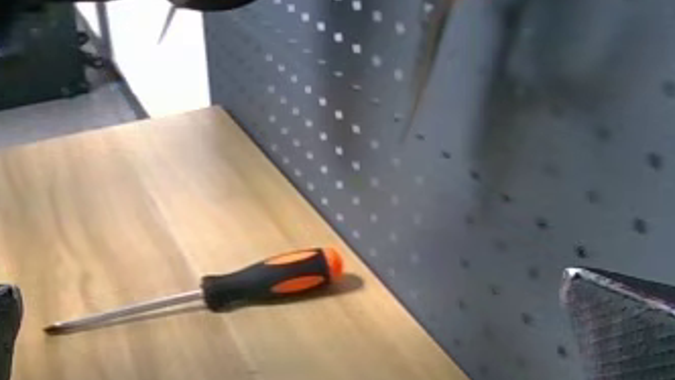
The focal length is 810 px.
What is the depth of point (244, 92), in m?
0.672
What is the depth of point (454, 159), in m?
0.372
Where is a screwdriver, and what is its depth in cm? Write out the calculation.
Pixel: (301, 271)
Endpoints: (56, 333), (342, 261)
Size in the image = √((342 − 56)² + (333 − 261)²) = 295 px
True size ≈ 17.5 cm
Depth = focal length × true size ÷ size in the image = 810 × 17.5 ÷ 295 = 48.1 cm
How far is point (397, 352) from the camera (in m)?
0.432
